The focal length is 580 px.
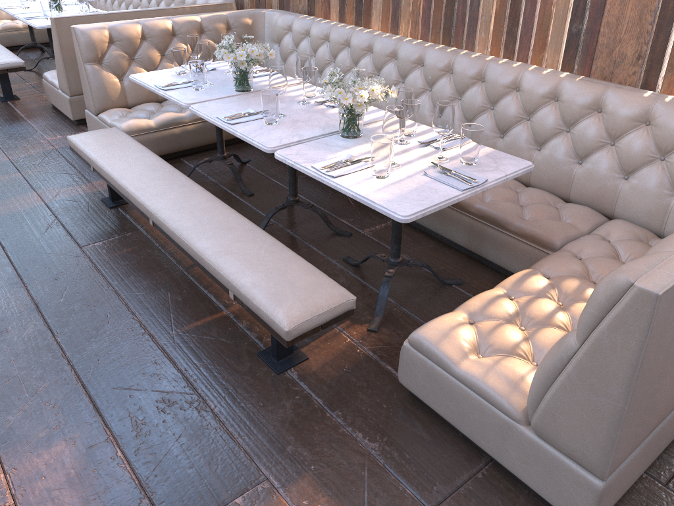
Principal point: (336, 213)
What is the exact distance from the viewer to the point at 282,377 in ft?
7.35

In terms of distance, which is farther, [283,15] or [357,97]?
[283,15]

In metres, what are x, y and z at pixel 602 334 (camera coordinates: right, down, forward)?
(0.65, 0.29, 1.41)

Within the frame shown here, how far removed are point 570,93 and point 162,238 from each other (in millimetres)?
2267

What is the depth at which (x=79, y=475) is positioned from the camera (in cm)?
184

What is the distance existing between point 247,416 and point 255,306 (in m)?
0.40

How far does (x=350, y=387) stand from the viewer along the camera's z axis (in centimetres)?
219

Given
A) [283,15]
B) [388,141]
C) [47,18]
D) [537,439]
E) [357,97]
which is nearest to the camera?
[537,439]

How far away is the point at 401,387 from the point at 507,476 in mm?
491

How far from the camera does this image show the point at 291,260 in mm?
2244

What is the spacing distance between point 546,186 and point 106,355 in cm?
227

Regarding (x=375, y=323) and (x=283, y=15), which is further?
(x=283, y=15)

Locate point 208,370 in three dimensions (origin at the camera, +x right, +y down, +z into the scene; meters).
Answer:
(-0.50, 0.61, 2.27)

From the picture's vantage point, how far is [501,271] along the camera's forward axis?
2896 mm

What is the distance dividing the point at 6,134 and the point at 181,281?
8.96 feet

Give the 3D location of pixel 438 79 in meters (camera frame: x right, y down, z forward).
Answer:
(0.63, -0.82, 3.58)

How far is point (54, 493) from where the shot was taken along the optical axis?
5.84 ft

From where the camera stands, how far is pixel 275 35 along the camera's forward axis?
4790 mm

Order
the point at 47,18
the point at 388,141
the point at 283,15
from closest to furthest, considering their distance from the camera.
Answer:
1. the point at 388,141
2. the point at 283,15
3. the point at 47,18

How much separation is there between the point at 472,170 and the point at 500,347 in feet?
2.44

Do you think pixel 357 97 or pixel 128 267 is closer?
pixel 357 97

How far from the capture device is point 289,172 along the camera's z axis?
3179 millimetres

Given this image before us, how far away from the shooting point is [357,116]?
2.61m
